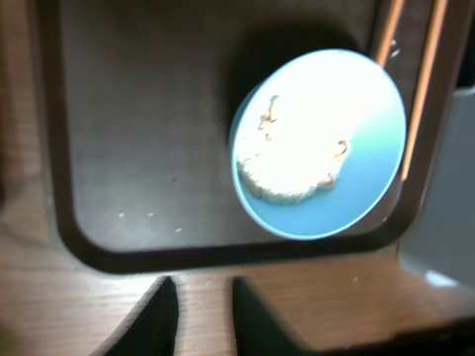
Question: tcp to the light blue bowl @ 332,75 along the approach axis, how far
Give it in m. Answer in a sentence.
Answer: Along the gripper's pointing direction, the light blue bowl @ 332,75 lies ahead of the fingertips by 0.151m.

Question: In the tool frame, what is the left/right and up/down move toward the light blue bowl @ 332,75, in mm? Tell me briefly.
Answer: Go 88mm to the right and 40mm up.

